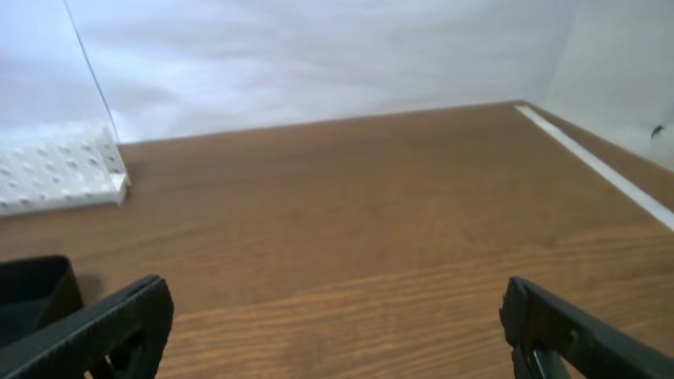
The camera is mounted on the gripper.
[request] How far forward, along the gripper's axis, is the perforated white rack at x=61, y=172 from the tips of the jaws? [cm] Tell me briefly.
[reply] Approximately 28.2 cm.
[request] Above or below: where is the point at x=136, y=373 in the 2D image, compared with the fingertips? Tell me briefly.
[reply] In the 2D image, the point at x=136, y=373 is below the fingertips.
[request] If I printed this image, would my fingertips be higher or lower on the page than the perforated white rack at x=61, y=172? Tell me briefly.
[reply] The fingertips are lower in the image.
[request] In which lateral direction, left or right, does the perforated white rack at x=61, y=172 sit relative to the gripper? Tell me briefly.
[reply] Left.
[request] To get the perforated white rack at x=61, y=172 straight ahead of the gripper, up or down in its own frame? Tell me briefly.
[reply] It's down.
